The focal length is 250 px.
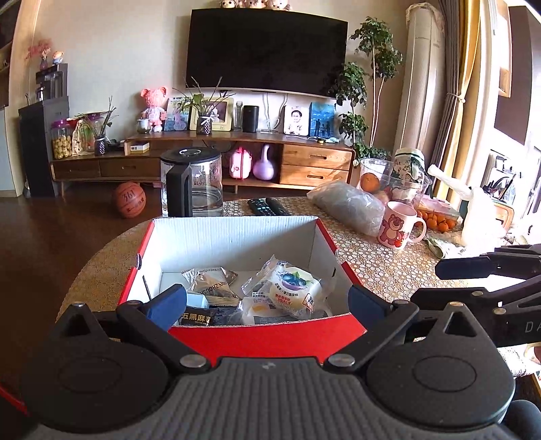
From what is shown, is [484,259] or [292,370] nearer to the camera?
[292,370]

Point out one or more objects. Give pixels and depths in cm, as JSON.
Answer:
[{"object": "blueberry-print packet", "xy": [294, 288], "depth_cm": 29.9}, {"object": "red box", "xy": [271, 335], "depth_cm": 22.1}, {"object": "dark packet", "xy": [196, 318], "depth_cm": 27.7}]

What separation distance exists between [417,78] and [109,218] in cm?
242.8

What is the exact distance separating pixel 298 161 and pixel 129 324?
1.74m

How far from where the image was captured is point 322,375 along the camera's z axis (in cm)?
5.4

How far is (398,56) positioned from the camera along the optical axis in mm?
1344

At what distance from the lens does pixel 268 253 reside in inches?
17.56

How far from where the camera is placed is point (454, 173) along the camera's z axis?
59.36 inches

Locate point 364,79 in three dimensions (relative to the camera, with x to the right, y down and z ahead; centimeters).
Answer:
(72.2, -109.8, 157.4)

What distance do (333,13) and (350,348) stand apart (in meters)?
2.23

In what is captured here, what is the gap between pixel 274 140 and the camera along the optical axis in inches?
65.78

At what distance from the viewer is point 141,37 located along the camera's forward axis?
1448mm

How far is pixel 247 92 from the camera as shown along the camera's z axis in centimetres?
177.8

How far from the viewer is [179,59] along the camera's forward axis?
1.59 meters

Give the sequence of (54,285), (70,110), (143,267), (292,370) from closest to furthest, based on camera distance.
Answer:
1. (292,370)
2. (143,267)
3. (54,285)
4. (70,110)

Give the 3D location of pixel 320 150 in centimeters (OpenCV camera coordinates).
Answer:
(36.7, -52.2, 168.7)

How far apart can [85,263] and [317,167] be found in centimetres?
161.8

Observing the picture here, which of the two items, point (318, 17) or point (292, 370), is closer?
point (292, 370)
